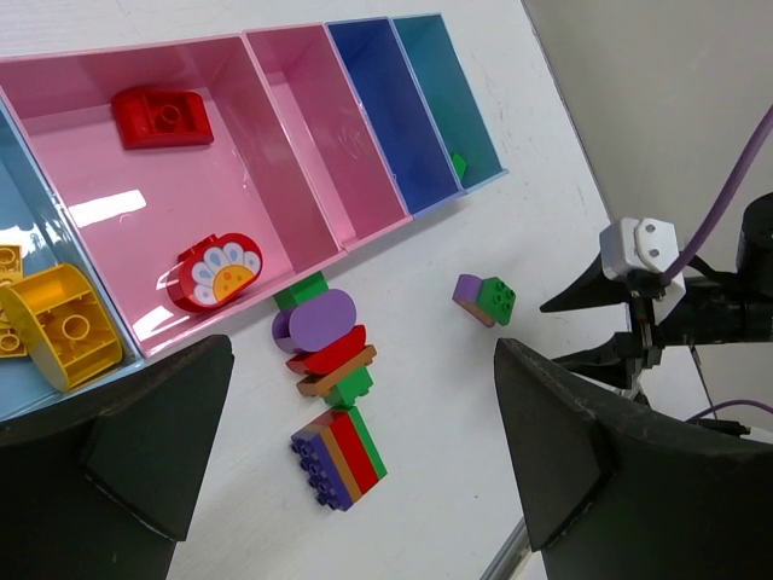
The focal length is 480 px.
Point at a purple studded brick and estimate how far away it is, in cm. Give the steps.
Pixel: (318, 464)
Endpoints: (301, 430), (339, 509)
Size in the image = √((339 - 301)² + (509 - 430)²) = 88 px
Actual size ≈ 6.6 cm
Distance from the camera = focal length × actual size / size in the image = 480 × 6.6 / 88 = 36.0 cm
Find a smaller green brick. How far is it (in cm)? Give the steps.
Pixel: (495, 301)
Endpoints: (480, 286), (511, 311)
Size in the image = √((511 - 480)² + (311 - 286)²) = 40 px
Actual size ≈ 4.3 cm
Distance from the camera = focal length × actual size / size in the image = 480 × 4.3 / 40 = 51.6 cm
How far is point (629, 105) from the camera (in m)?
0.741
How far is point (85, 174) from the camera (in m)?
0.311
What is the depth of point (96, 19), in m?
0.333
